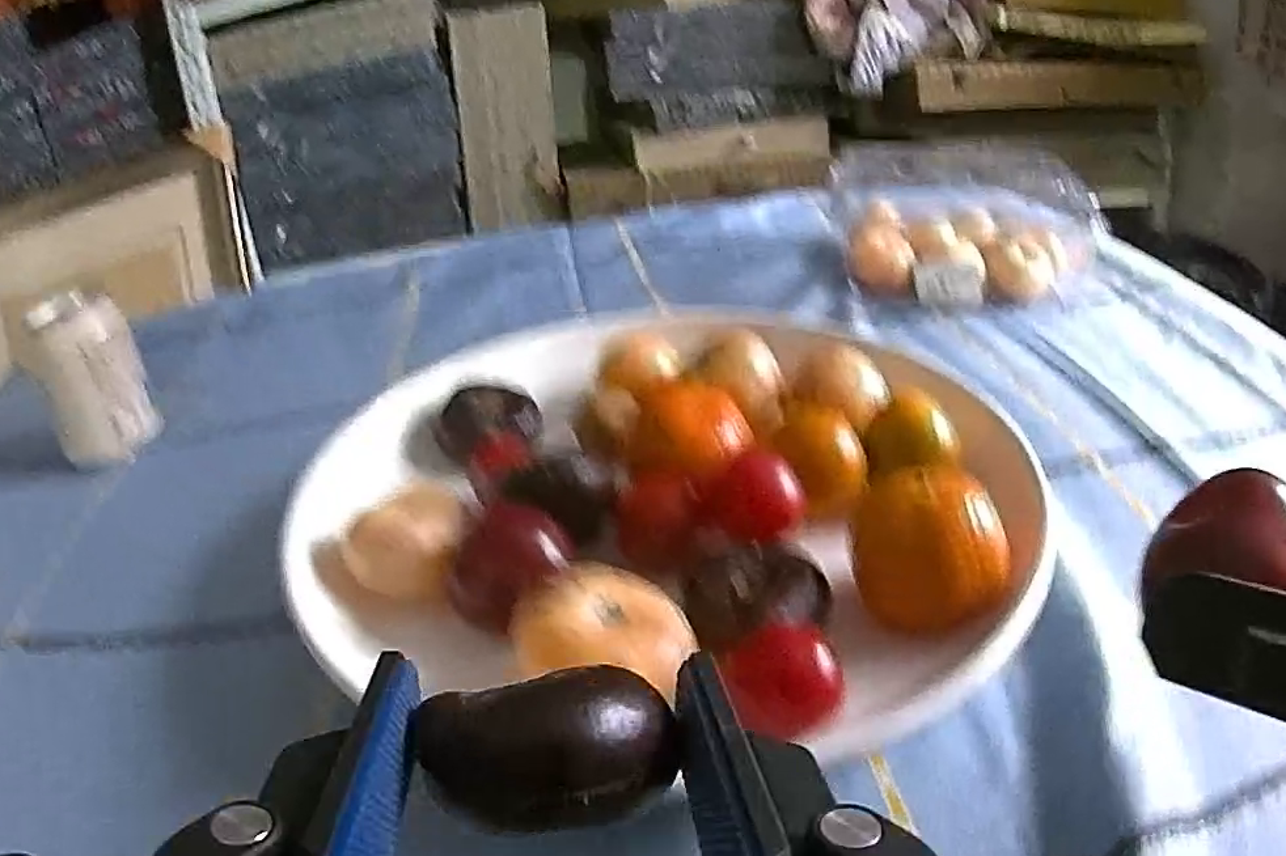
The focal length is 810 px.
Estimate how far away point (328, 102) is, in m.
1.25
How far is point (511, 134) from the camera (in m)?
1.32
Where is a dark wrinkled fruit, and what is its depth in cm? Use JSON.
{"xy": [578, 745], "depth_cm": 10.8}
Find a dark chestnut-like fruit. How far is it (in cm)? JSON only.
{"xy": [482, 409], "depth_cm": 33.1}
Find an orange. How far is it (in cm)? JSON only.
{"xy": [926, 532], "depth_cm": 20.5}
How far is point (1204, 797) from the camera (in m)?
0.16
